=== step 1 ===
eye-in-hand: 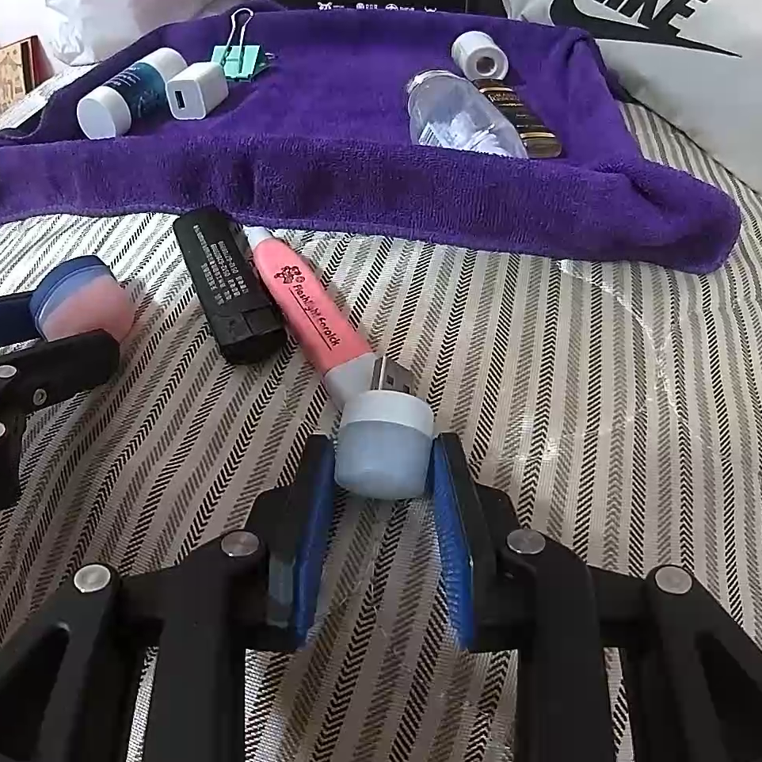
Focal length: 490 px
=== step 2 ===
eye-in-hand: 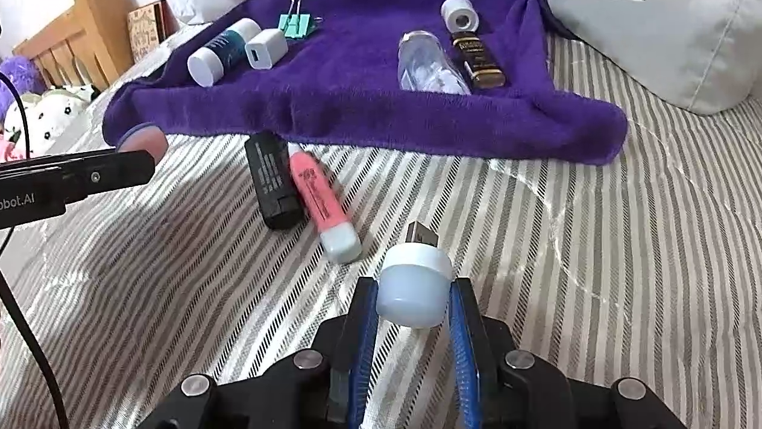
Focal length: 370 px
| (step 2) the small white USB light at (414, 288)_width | 0.02 metres |
